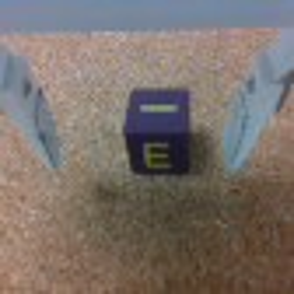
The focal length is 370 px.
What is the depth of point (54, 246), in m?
0.196
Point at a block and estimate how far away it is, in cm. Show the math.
Pixel: (155, 124)
Edges: (155, 89), (155, 173)
Apparent size = 173 - 89 = 84 px
Physical size ≈ 4.8 cm
Depth = focal length · physical size / apparent size = 370 · 4.8 / 84 = 21.1 cm
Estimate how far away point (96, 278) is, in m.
0.183
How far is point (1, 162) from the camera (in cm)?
23.7
